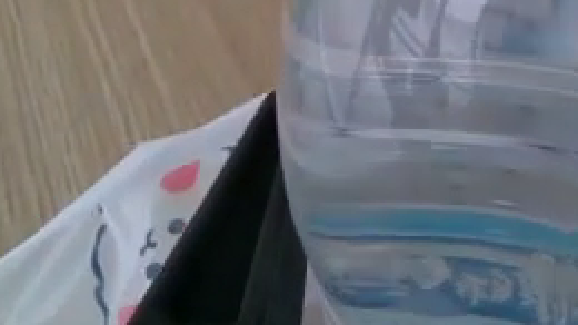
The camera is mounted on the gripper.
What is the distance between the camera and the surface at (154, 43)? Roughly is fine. 12 inches or so.
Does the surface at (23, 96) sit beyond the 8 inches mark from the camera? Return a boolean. True
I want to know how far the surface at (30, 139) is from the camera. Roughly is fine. Roughly 11 inches from the viewpoint.
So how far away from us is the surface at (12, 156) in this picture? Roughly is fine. Around 11 inches.
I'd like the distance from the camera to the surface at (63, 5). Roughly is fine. Somewhere near 13 inches.
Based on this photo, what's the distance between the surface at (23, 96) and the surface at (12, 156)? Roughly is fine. approx 1 inch
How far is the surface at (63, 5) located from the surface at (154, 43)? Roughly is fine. Around 2 inches.
